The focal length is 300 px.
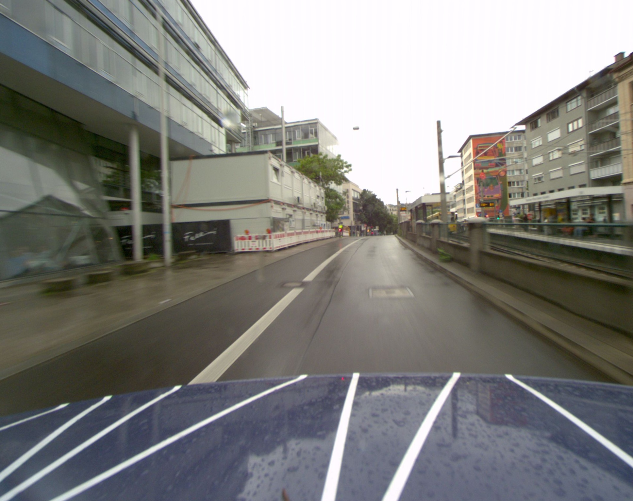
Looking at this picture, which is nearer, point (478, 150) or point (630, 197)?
point (630, 197)

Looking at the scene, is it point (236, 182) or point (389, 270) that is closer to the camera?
point (389, 270)

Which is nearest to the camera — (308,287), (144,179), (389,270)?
(308,287)

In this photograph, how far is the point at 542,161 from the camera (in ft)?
126

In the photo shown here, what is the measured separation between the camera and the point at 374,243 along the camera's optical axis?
22.4m

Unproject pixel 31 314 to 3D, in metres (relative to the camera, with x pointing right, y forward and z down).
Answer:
(-5.75, 7.12, 1.26)

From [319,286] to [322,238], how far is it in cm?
2263

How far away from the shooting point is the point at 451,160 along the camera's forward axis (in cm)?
1156

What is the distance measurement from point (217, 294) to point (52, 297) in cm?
432

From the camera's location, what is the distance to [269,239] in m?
17.3

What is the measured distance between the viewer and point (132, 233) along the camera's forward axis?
18.2m

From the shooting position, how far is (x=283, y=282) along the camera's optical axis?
28.9 ft

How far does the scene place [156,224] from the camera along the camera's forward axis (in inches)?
814

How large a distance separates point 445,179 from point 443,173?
250 mm

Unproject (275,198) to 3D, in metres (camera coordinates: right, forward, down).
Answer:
(-2.36, 18.06, -3.13)

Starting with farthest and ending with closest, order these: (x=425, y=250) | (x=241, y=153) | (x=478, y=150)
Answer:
(x=478, y=150) → (x=241, y=153) → (x=425, y=250)

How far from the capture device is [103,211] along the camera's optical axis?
1664cm

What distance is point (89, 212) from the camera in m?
17.6

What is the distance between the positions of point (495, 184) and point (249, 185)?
68.4 meters

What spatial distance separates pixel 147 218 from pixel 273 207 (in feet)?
26.7

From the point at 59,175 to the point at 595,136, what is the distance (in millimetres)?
46977

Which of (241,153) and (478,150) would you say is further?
(478,150)

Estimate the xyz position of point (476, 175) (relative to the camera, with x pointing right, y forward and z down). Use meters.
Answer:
(39.29, 67.10, -18.29)
